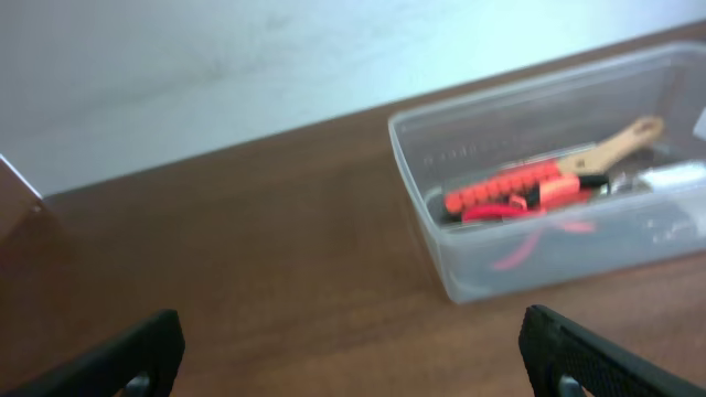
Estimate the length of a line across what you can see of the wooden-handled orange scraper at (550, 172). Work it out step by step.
True size ≈ 24.7 cm
Edges: (449, 212), (662, 129)
Apparent size = √((662 - 449)² + (212 - 129)²) = 229 px
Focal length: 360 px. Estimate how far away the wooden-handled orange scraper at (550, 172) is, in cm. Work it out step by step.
Depth = focal length · true size / apparent size = 360 · 24.7 / 229 = 38.8 cm
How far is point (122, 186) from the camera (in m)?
0.62
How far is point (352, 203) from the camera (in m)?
0.44
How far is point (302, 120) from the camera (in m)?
0.63
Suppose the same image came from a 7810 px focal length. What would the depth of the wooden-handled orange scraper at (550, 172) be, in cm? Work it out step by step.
Depth = focal length · true size / apparent size = 7810 · 24.7 / 229 = 842.4 cm
